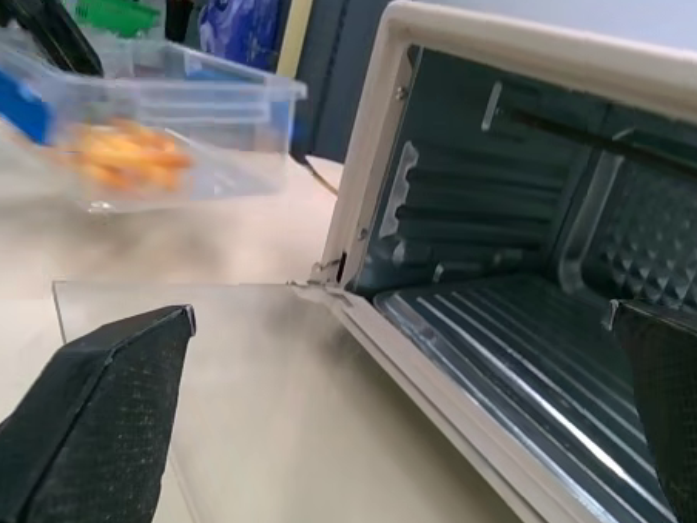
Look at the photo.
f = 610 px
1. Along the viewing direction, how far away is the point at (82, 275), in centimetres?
about 39.5 cm
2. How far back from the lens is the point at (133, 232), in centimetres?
about 46.7 cm
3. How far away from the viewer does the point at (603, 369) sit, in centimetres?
about 32.7 cm
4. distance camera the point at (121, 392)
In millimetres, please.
about 75 mm
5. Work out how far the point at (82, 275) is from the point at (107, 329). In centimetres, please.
about 34.1 cm
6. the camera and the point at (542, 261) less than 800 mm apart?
yes
